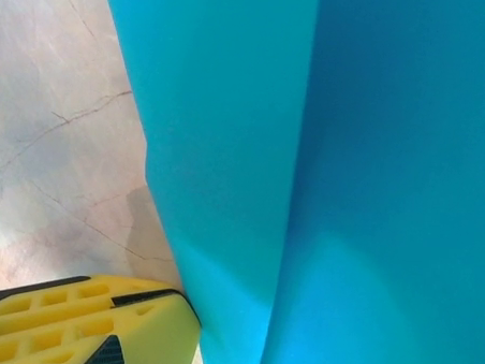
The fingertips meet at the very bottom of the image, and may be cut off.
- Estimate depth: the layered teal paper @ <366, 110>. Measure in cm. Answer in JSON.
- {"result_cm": 7.4}
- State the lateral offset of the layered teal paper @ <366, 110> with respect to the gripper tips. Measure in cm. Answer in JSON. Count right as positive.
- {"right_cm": 2.0}
